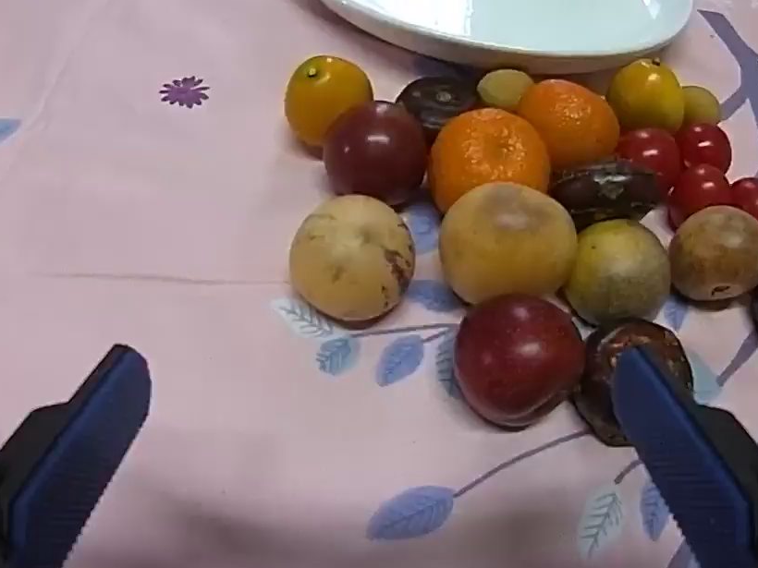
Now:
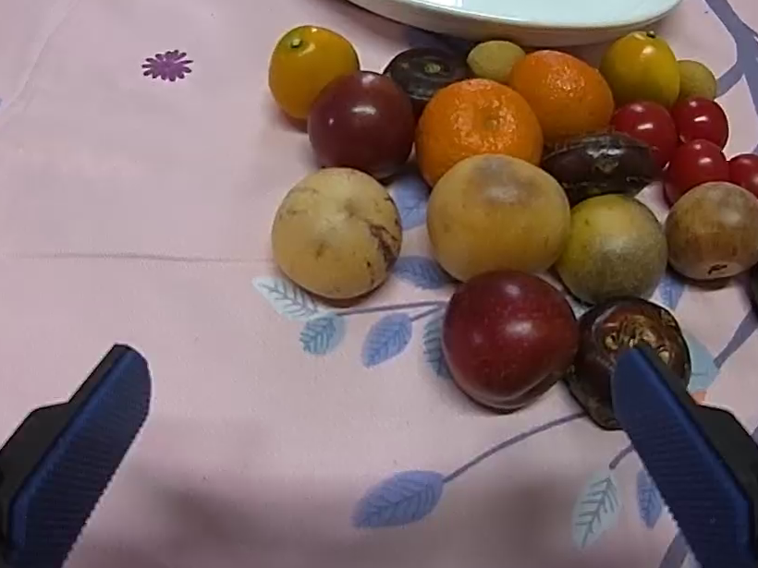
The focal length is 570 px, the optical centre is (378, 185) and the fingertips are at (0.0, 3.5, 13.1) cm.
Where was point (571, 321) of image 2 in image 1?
[578, 342]
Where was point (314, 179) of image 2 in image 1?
[331, 206]
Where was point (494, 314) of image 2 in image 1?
[503, 336]
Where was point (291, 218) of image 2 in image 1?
[309, 243]
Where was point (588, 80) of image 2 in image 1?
[594, 108]
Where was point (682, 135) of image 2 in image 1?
[686, 160]
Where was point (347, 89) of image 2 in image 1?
[361, 118]
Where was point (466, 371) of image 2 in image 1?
[476, 391]
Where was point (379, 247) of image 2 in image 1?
[393, 272]
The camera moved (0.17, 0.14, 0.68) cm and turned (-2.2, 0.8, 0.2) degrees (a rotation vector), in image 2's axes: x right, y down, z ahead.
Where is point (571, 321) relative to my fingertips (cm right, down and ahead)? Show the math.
Match in image 1: (578, 342)
Lens distortion: too large to triangulate
Depth: about 14.6 cm
Right of the camera: about 5.3 cm
Down from the camera: about 3.7 cm
From the fingertips = (right, down, depth) - fingertips = (5.3, 3.7, 14.6) - (0.0, 3.5, 13.1) = (5.3, 0.2, 1.5) cm
Between the fingers? no
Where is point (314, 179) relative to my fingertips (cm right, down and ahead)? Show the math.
Match in image 1: (331, 206)
Lens distortion: small
Without the rotation = (331, 206) rotated by (2.2, -0.8, -0.2) degrees = (323, 184)
Parallax in x = 323 - 314 = 9 px, too small to triangulate
Depth: about 17.8 cm
Right of the camera = (x - centre x) * depth / focal length = (314 - 378) * 17.8 / 570 = -2.0 cm
Down from the camera = (y - centre y) * depth / focal length = (179 - 185) * 17.8 / 570 = -0.2 cm
From the fingertips = (right, down, depth) - fingertips = (-2.0, -0.2, 17.8) - (0.0, 3.5, 13.1) = (-2.0, -3.7, 4.7) cm
Between the fingers? no
